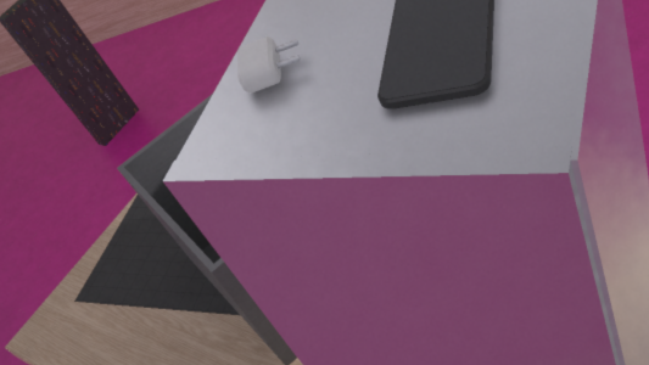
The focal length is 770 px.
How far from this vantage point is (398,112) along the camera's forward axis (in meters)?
0.46

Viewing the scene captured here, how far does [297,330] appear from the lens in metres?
0.60

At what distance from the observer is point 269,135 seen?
0.49 m

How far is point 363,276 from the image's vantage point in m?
0.51

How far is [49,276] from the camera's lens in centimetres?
277.7

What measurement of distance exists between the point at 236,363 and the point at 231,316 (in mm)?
81

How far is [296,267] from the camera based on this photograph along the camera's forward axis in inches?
20.87

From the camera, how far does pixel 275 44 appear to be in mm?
541

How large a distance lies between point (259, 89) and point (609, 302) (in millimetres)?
261

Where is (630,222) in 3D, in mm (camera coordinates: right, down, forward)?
(225, 29, 566)

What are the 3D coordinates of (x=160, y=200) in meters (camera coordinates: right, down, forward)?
(-0.248, 0.026, 1.170)

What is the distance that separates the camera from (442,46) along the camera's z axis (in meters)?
0.47
